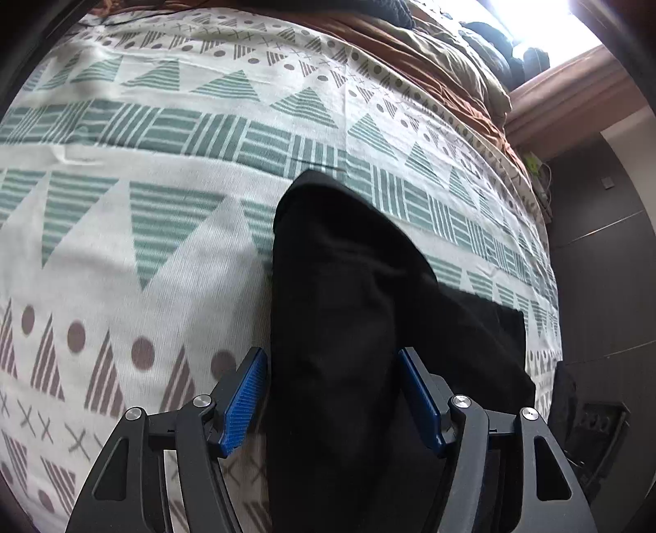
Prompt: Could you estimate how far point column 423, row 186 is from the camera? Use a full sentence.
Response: The depth of point column 423, row 186 is 25.6 centimeters.

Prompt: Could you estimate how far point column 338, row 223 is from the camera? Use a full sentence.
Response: The depth of point column 338, row 223 is 12.4 centimeters.

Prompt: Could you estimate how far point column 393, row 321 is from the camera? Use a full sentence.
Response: The depth of point column 393, row 321 is 12.4 centimeters.

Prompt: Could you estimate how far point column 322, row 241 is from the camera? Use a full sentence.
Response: The depth of point column 322, row 241 is 11.8 centimeters.

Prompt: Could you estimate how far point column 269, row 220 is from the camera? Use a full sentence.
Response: The depth of point column 269, row 220 is 16.7 centimeters.

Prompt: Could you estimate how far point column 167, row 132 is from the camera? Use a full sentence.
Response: The depth of point column 167, row 132 is 14.0 centimeters.

